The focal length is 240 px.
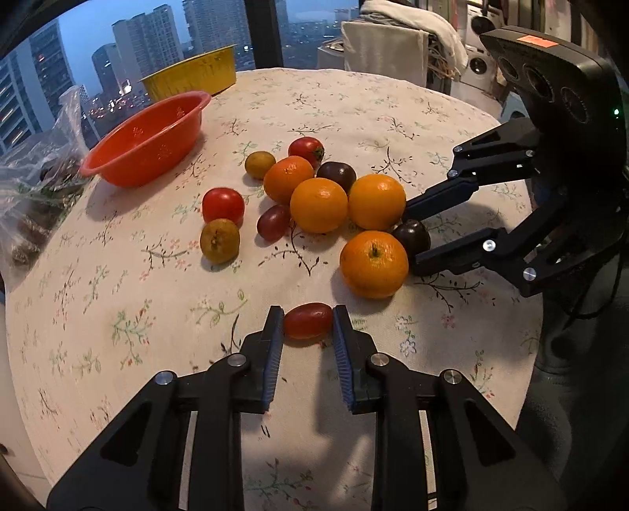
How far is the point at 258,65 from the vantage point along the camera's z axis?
729mm

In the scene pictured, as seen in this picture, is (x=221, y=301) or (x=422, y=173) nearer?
(x=221, y=301)

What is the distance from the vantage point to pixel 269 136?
25.7 centimetres

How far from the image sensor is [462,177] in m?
0.13

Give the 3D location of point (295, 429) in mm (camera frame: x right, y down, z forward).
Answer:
(-6, 88, 98)

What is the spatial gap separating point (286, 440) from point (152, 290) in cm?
13.2

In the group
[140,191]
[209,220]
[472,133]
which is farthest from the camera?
[472,133]

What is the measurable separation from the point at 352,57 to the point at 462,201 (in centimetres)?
96.3

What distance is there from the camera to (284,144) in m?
0.24

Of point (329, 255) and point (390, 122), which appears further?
point (390, 122)

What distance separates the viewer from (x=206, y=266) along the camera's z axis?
15.7 cm

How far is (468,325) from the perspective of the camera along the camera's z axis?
0.12 meters

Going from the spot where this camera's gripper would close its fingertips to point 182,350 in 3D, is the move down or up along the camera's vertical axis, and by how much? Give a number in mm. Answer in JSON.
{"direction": "down", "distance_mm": 23}

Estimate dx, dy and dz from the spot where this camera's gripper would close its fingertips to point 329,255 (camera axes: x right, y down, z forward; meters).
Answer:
(0.015, -0.033, 0.026)

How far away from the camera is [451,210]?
0.17 metres

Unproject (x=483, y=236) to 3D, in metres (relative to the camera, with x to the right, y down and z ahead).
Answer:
(0.094, -0.009, 0.104)

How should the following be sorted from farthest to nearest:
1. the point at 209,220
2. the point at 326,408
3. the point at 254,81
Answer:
1. the point at 254,81
2. the point at 209,220
3. the point at 326,408

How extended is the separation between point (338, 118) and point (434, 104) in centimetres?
18.7

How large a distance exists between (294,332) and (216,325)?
0.159ft

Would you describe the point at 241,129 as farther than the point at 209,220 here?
Yes

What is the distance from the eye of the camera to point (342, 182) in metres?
0.17

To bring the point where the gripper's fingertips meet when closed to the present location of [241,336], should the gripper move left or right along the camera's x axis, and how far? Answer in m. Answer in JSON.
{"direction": "left", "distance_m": 0.036}

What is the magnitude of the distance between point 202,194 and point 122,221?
0.10m

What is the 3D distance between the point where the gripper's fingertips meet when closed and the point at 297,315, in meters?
0.01

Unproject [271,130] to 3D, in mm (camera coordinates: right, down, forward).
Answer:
(-43, -147, 264)

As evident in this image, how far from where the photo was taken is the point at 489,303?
0.12 metres
